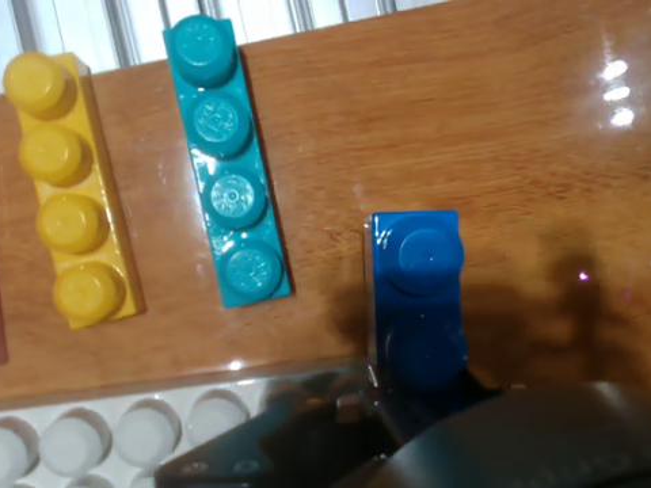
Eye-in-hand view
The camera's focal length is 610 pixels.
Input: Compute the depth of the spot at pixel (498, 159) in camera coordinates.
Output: 12.8 inches.
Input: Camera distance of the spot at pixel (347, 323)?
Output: 12.5 inches.
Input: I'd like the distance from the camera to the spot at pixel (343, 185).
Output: 12.5 inches.
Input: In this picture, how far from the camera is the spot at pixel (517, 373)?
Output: 12.8 inches.
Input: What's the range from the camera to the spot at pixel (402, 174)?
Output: 12.6 inches.
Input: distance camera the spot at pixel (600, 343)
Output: 13.0 inches.
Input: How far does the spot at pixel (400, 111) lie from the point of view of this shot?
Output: 12.6 inches.
